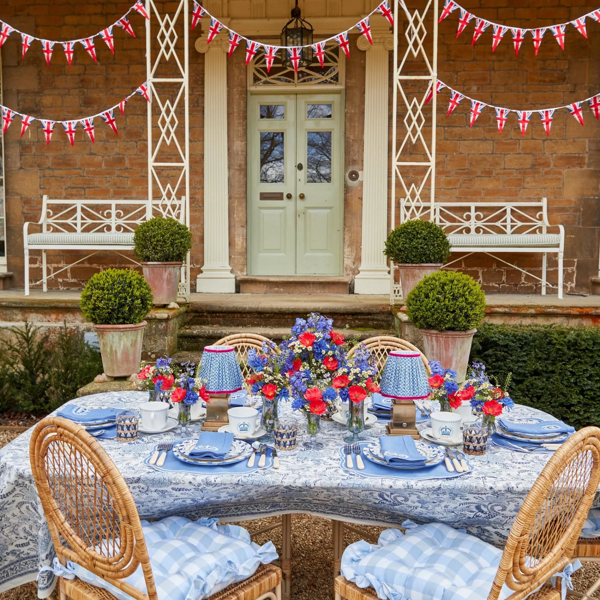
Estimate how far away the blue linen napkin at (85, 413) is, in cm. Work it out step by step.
Edges: (56, 411), (115, 417)
Real size ≈ 24.5 cm
Apparent size = sqrt((115 - 56)^2 + (417 - 411)^2) = 59 px
Focal length ≈ 600 px
Distance = focal length * real size / apparent size = 600 * 24.5 / 59 = 249.2 cm
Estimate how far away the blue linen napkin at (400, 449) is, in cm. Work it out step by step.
Edges: (384, 457), (426, 457)
Real size ≈ 14.5 cm
Apparent size = 426 - 384 = 42 px
Distance = focal length * real size / apparent size = 600 * 14.5 / 42 = 207.1 cm
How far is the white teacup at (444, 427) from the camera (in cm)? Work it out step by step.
Edges: (430, 419), (461, 419)
Real size ≈ 11.6 cm
Apparent size = 461 - 430 = 31 px
Distance = focal length * real size / apparent size = 600 * 11.6 / 31 = 224.5 cm
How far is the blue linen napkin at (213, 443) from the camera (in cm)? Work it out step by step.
Edges: (188, 456), (233, 434)
Real size ≈ 17.6 cm
Apparent size = sqrt((233 - 188)^2 + (456 - 434)^2) = 50 px
Distance = focal length * real size / apparent size = 600 * 17.6 / 50 = 211.2 cm
